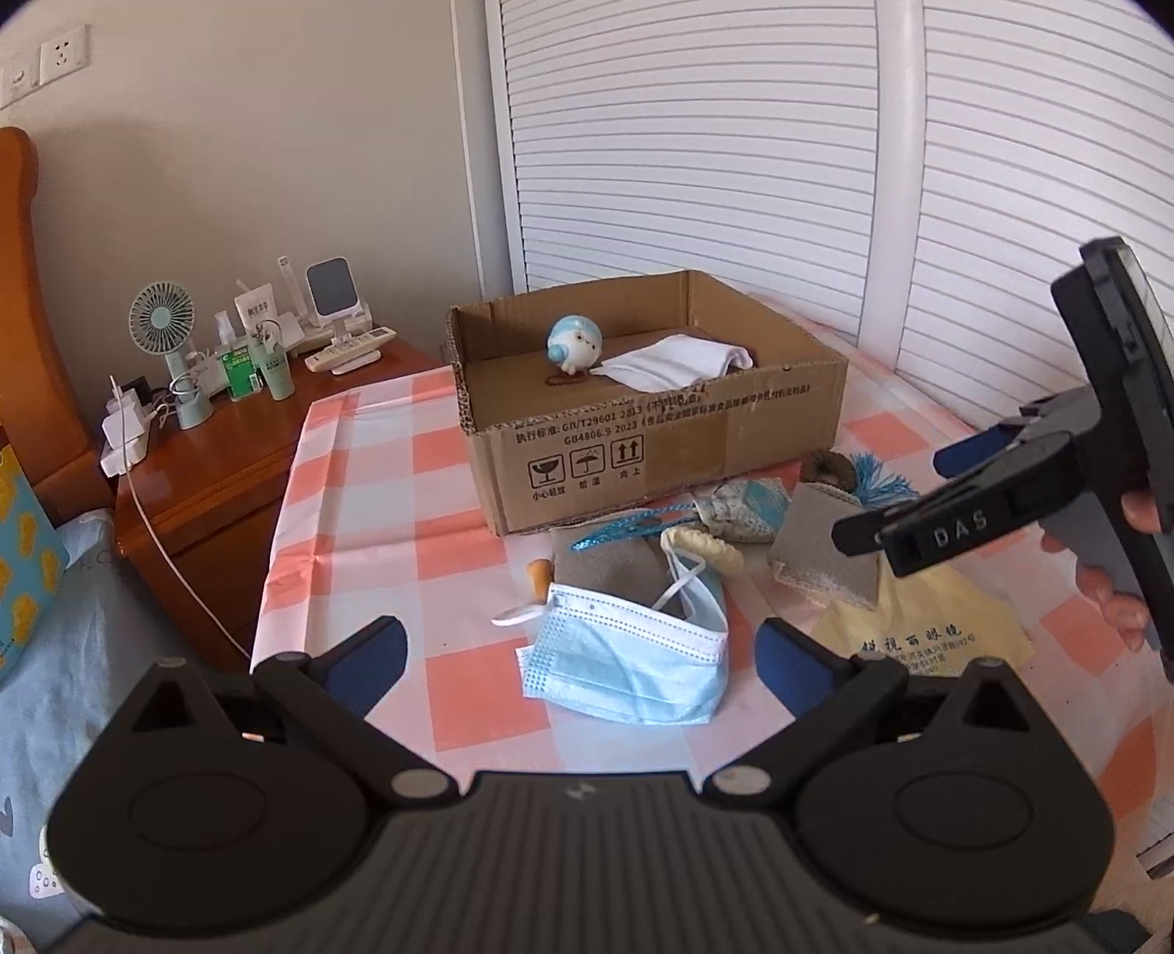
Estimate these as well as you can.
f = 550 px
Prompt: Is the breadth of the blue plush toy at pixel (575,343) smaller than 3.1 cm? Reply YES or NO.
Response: NO

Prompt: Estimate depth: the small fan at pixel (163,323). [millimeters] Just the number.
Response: 548

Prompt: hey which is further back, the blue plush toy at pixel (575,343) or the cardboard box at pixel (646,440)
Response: blue plush toy

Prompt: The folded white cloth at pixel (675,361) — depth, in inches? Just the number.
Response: 17.6

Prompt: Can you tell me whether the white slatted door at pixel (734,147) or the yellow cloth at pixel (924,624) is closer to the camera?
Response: yellow cloth

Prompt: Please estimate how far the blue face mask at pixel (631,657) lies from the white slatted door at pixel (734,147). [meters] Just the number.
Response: 0.618

